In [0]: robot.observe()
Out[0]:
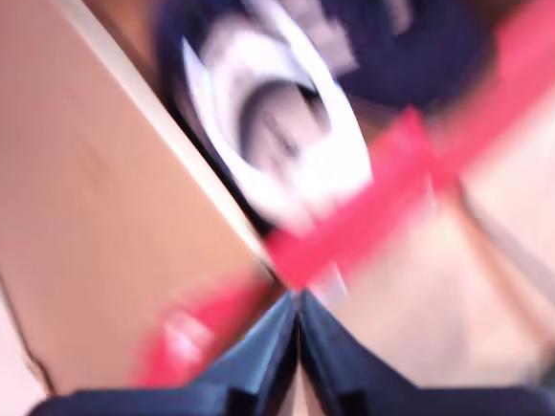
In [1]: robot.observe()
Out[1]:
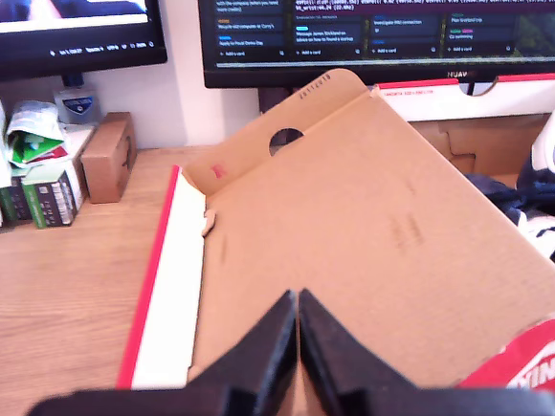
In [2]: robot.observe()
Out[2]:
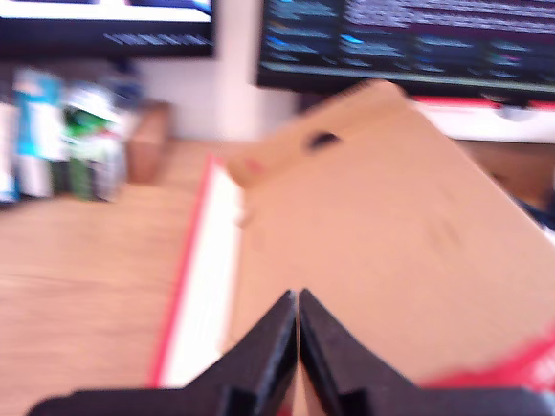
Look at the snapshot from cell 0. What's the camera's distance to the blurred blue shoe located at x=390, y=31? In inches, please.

12.5

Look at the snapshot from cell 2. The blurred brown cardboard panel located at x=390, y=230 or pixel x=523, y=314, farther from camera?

blurred brown cardboard panel located at x=390, y=230

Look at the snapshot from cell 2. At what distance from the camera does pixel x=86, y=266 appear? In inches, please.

14.2

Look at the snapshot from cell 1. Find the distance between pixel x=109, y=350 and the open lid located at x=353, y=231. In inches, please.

7.2

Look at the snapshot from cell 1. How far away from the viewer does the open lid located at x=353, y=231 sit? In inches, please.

10.4

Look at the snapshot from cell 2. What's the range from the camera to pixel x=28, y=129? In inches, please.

16.6

